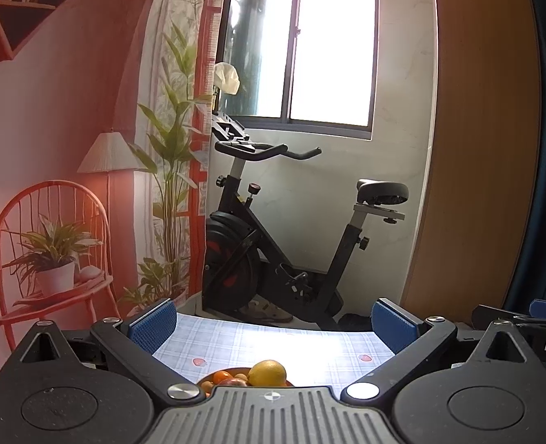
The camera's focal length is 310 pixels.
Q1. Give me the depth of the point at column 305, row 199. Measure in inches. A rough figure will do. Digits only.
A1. 60

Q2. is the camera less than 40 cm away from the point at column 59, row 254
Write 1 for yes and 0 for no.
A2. 0

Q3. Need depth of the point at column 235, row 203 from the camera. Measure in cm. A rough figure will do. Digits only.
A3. 137

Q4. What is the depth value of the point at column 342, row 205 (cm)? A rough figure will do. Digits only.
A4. 146

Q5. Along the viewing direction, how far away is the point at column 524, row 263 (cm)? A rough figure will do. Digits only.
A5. 61

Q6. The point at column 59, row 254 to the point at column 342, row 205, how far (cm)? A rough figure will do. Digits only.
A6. 122

